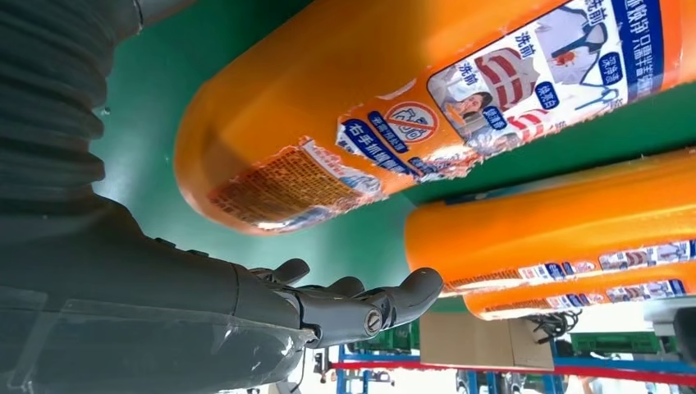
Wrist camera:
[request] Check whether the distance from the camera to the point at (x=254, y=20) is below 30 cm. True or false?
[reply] true
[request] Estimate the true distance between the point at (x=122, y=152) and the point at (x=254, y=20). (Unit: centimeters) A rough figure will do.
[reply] approx. 16 cm
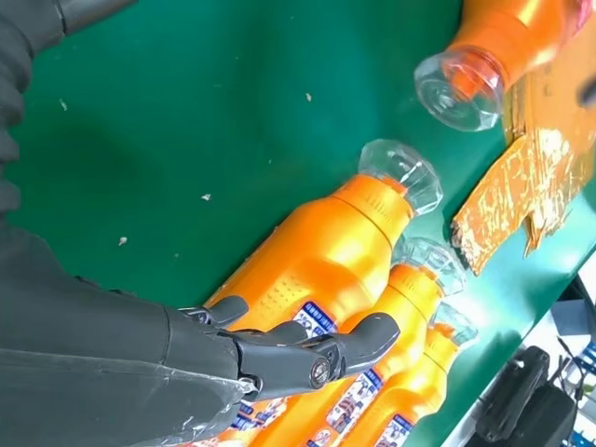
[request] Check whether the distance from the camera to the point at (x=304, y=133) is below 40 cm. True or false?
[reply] true
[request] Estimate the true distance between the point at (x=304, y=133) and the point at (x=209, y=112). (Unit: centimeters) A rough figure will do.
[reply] approx. 7 cm
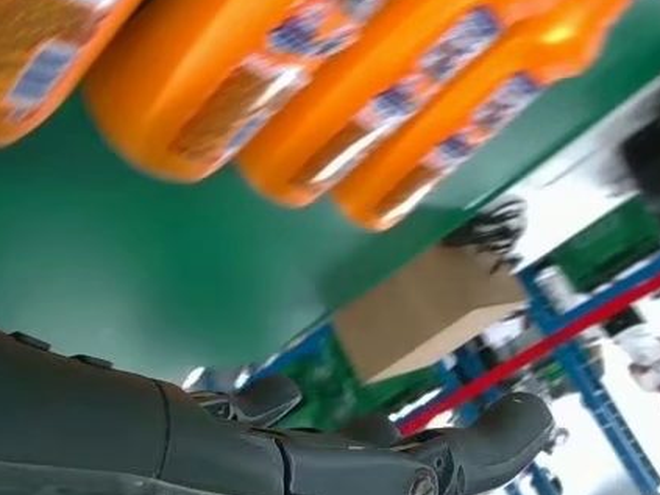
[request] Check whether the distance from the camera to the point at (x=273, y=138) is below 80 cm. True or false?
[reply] true
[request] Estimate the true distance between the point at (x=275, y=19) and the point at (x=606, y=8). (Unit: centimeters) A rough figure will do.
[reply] approx. 28 cm
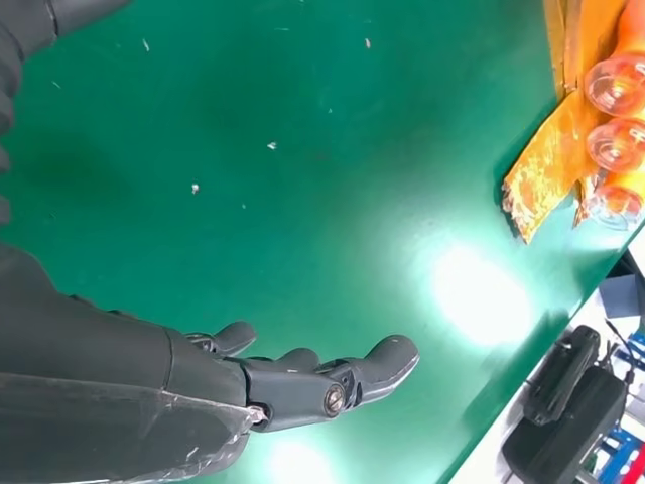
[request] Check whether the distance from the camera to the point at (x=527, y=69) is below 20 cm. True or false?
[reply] false
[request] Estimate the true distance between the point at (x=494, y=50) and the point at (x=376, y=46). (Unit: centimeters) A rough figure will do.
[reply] approx. 13 cm
